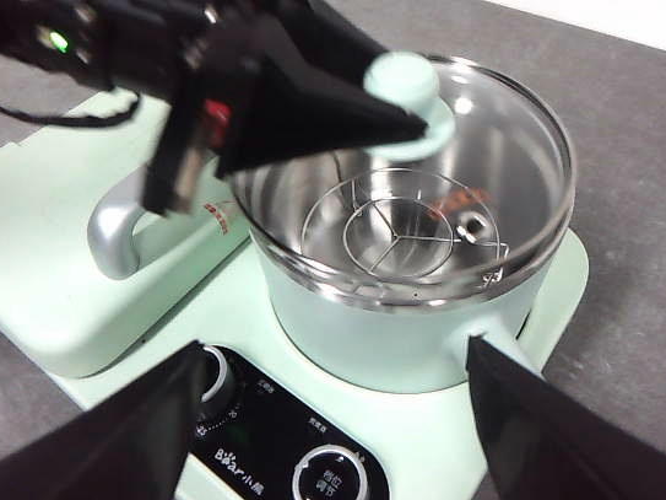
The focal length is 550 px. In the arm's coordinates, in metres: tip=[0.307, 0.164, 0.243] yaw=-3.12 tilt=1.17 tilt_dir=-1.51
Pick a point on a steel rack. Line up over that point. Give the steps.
Steel rack: pixel (398, 230)
Where the gripper would land: below the picture
Gap right in the picture ≈ 0.025 m
Gap up in the picture ≈ 0.153 m
Picture right, in the arm's axes = (cos(yaw), sin(yaw)) = (cos(-3.12), sin(-3.12)) = (-1.000, -0.022)
Picture up, in the arm's axes = (-sin(yaw), cos(yaw)) = (0.022, -1.000)
Move = gap right × picture right + gap up × picture up = 0.025 × (-1.000, -0.022) + 0.153 × (0.022, -1.000) = (-0.022, -0.154) m
Goal = tip + move = (0.307, 0.164) + (-0.022, -0.154) = (0.285, 0.010) m
Length of the move = √((-0.022)² + (-0.154)²) = 0.156 m
Lined up before the move (within 0.02 m)? 0.156 ≥ 0.02, so no
